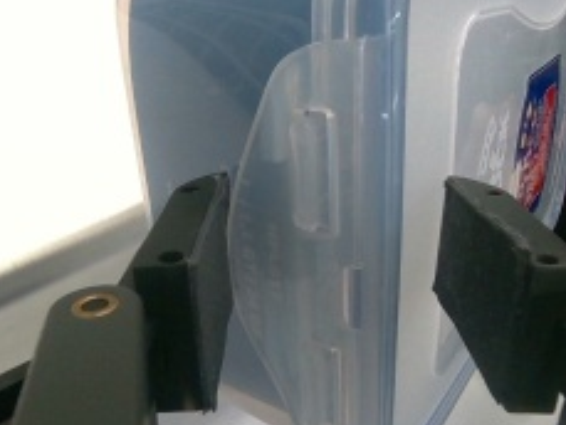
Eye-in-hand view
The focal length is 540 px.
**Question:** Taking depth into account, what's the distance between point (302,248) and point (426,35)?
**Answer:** approximately 5.2 centimeters

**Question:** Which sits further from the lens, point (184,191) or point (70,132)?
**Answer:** point (70,132)

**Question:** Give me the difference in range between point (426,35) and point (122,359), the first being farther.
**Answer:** approximately 4.8 centimeters

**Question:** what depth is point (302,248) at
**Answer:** approximately 12.0 centimeters

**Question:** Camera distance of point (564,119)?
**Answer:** approximately 24.5 centimeters

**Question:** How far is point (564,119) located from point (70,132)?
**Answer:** approximately 36.8 centimeters

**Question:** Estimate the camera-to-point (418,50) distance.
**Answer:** approximately 11.0 centimeters

